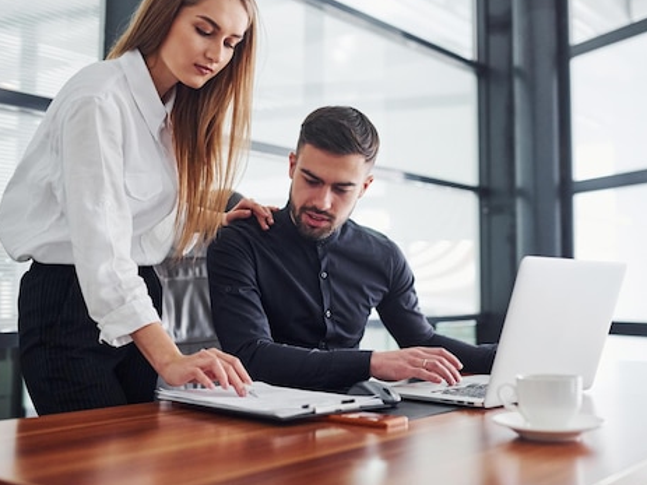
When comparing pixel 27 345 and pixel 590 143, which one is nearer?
pixel 27 345

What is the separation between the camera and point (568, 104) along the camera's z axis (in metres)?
4.34

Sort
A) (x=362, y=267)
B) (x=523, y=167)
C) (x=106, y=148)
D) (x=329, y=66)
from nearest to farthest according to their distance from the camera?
(x=106, y=148), (x=362, y=267), (x=329, y=66), (x=523, y=167)

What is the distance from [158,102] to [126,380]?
53 centimetres

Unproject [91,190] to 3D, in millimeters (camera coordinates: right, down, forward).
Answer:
(-369, -83, 1253)

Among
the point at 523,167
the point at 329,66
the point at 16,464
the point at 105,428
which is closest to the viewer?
the point at 16,464

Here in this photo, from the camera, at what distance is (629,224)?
13.2 ft

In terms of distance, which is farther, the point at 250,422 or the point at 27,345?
the point at 27,345

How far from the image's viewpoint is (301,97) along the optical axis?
11.5 feet

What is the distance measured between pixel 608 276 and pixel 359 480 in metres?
0.79

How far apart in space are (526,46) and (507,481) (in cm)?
399

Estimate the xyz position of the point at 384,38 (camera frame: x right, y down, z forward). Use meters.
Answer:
(0.32, -1.08, 4.05)

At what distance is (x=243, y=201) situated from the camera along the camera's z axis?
1.99 m

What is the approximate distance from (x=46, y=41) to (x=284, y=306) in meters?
1.30

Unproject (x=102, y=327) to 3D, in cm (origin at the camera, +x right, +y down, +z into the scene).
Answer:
(-34, 13, 122)

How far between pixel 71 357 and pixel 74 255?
0.83ft

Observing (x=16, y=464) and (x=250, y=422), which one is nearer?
(x=16, y=464)

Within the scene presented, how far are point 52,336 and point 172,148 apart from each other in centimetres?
44

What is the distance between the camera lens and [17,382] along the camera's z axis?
2.46 metres

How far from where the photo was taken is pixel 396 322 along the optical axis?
2.15 meters

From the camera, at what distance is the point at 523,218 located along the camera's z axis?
14.5 feet

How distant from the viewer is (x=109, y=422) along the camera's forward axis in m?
1.08

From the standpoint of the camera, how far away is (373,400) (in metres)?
1.22
